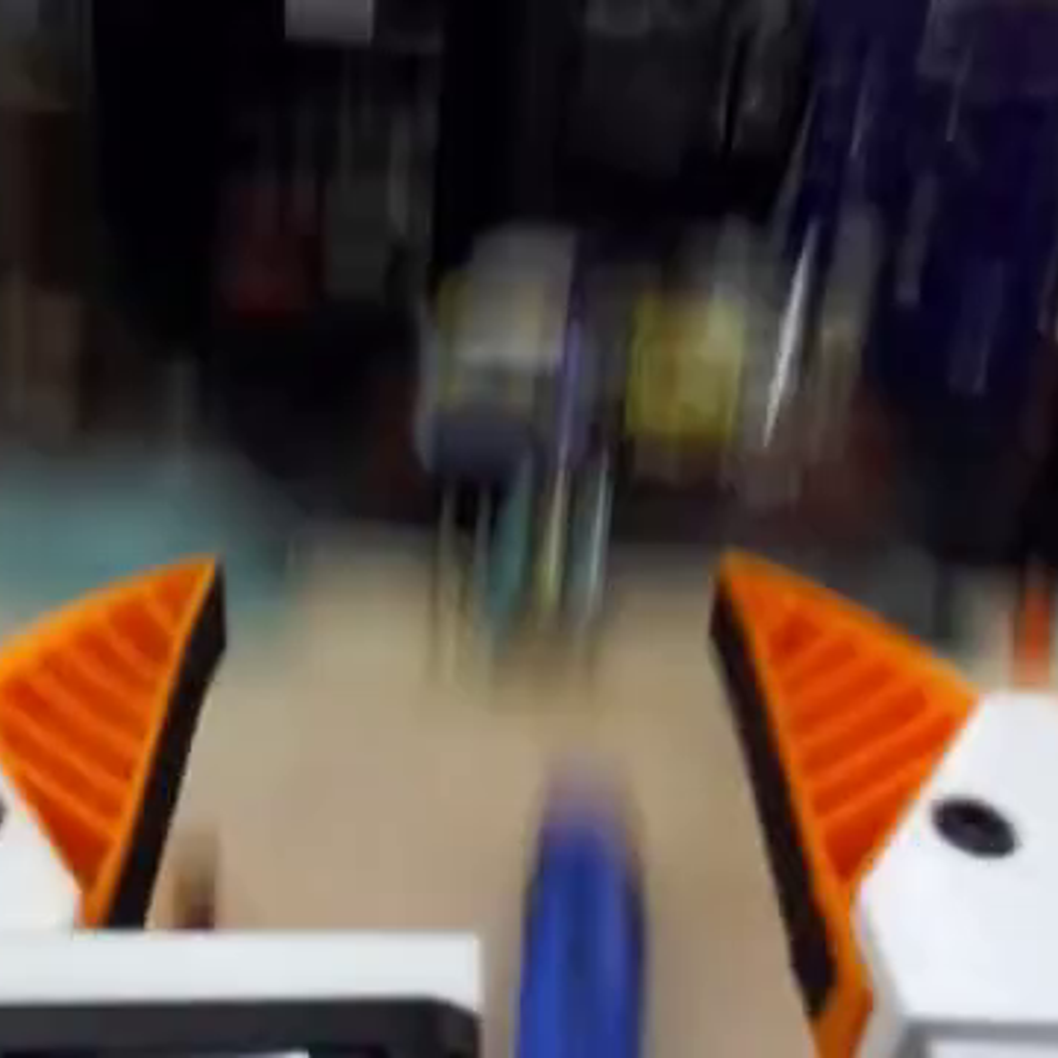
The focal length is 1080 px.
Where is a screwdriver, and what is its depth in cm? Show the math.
Position in the image: (580, 912)
Opposite edges: (525, 910), (645, 913)
Size in pixels = sqrt((645 - 525)**2 + (913 - 910)**2) = 120 px
True size ~ 5.3 cm
Depth = focal length * true size / size in pixels = 1080 * 5.3 / 120 = 47.7 cm
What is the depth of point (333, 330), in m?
2.322
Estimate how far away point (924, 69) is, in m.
1.634
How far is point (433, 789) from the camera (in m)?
0.596
